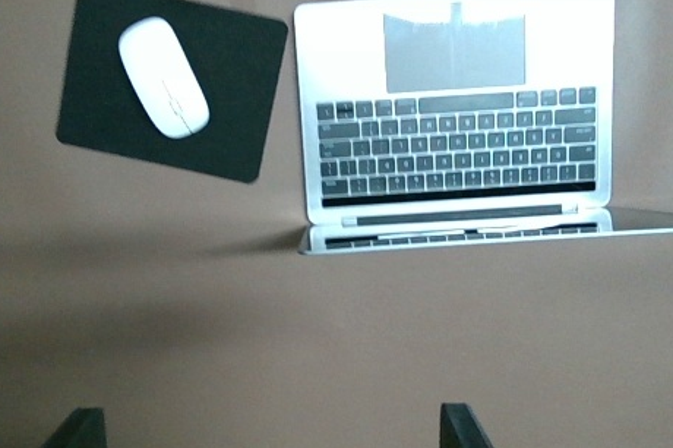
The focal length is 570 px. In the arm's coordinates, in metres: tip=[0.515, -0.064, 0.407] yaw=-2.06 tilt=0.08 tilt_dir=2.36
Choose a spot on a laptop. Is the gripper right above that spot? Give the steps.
Laptop: at (458, 110)
Going straight down, the gripper lands at: (311, 198)
Offset right in the image ≈ 0.144 m
Offset up in the image ≈ 0.085 m
Image right, in the arm's axes = (cos(yaw), sin(yaw)) = (cos(-2.06), sin(-2.06)) = (-0.470, -0.883)
Image up, in the arm's axes = (-sin(yaw), cos(yaw)) = (0.883, -0.470)
Move = offset right * image right + offset up * image up = 0.144 * (-0.470, -0.883) + 0.085 * (0.883, -0.470) = (0.007, -0.167) m
Goal = tip + move = (0.515, -0.064) + (0.007, -0.167) = (0.522, -0.231) m
Length of the move = sqrt(0.007^2 + (-0.167)^2) = 0.167 m
Lined up (within 0.02 m)? 0.167 >= 0.02, so no
